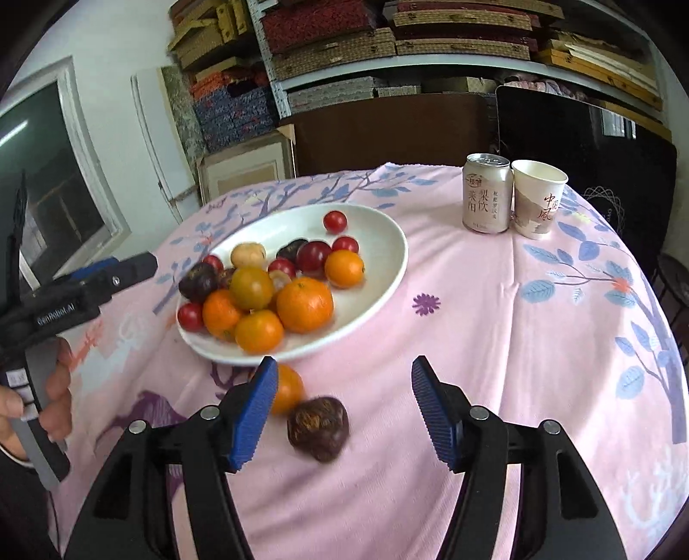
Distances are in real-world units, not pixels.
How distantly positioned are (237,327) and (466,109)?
1.044 metres

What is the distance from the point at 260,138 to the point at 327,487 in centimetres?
131.2

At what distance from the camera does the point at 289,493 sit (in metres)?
0.134

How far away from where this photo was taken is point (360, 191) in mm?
427

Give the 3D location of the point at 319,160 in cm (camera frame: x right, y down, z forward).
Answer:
(-11.8, -58.9, 106.7)

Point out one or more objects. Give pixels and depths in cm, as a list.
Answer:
- paper cup (536, 200): 22.6 cm
- orange (287, 390): 16.4 cm
- dark purple fruit (319, 429): 14.8 cm
- white plate (388, 241): 27.2 cm
- drink can (487, 194): 25.4 cm

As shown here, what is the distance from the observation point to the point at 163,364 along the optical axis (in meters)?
0.236

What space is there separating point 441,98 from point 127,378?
116.5 cm

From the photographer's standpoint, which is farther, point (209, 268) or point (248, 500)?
point (209, 268)

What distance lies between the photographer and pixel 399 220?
343 millimetres

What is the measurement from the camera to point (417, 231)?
0.317 metres

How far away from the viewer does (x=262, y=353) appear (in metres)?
0.203

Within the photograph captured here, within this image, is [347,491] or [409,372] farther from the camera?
[409,372]

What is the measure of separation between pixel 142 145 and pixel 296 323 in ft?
4.825

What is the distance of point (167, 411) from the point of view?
19.3 cm

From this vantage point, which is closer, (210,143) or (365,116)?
(365,116)

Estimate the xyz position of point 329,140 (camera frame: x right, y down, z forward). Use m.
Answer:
(-0.073, -0.657, 1.002)

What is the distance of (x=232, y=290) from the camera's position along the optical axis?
0.666ft
